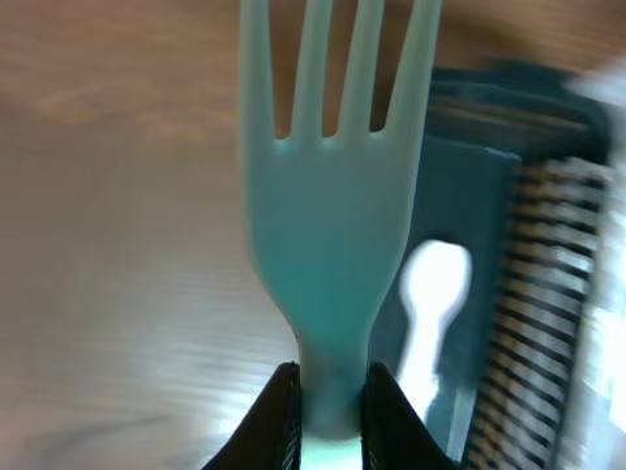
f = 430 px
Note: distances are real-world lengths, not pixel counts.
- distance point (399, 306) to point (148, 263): 16.7 cm
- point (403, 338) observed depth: 29.2 cm
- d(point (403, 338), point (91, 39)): 27.1 cm
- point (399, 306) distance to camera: 28.9 cm
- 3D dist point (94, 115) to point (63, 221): 6.6 cm
